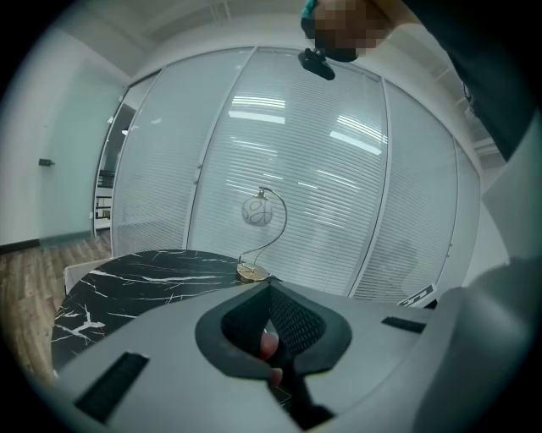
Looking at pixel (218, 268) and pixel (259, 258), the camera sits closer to pixel (218, 268).
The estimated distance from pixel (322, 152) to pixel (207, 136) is 69.9 centimetres.
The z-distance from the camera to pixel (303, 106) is 62.6 centimetres.
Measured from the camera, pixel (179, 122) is 68.7 centimetres away.
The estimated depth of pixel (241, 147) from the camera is 67.5 centimetres.
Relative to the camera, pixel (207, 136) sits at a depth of 67.1 centimetres.
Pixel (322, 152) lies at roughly 64.2 centimetres from the camera.
